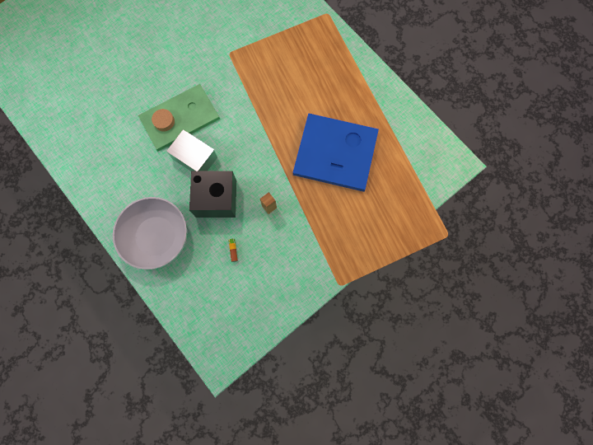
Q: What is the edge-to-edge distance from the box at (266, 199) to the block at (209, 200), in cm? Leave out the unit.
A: 6
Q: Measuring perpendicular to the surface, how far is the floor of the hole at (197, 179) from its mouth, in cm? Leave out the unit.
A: 3
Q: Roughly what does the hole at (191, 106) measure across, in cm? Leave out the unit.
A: 2
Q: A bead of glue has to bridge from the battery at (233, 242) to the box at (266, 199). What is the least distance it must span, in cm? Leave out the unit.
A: 9
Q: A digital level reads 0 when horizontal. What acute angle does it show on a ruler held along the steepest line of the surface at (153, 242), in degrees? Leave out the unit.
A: 0
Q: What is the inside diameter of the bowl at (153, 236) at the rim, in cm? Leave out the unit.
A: 15
